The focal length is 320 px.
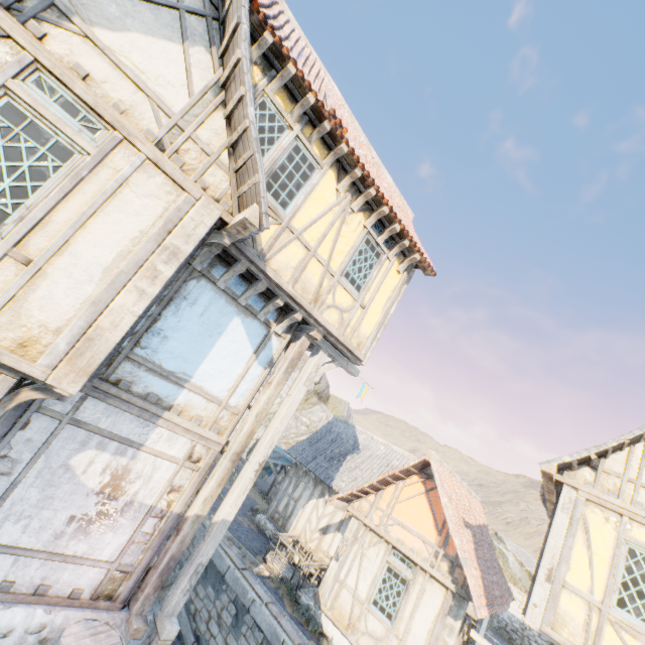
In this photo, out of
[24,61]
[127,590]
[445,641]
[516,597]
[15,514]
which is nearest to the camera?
[24,61]

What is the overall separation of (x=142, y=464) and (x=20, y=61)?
18.2 ft

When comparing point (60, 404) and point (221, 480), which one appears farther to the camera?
point (221, 480)

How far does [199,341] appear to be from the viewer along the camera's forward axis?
5.82 metres

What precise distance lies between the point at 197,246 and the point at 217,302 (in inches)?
55.7

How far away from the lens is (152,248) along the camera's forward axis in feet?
13.8

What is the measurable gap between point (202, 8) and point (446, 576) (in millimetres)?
13717

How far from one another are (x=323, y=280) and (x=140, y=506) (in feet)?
17.0

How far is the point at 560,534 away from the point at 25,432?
10.5 metres

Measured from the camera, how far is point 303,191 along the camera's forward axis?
6184 mm

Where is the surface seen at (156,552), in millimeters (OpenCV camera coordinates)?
(-2932, 4072, 5703)

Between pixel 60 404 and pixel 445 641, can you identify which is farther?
pixel 445 641

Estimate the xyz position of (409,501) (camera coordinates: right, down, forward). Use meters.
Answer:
(2.91, 5.97, 10.76)

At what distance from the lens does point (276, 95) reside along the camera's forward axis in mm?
5652

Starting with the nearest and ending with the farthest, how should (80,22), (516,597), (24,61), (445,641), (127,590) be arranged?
(24,61)
(80,22)
(127,590)
(445,641)
(516,597)

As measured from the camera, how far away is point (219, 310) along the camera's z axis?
5996mm

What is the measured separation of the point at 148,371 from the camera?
5363mm

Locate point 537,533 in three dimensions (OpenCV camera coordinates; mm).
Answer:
(50831, 49879, 76188)

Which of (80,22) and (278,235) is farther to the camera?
(278,235)

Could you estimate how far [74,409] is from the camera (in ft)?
15.6

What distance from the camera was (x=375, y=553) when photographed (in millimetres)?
10602

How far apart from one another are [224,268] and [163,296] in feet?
3.82

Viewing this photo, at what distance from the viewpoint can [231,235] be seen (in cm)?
506
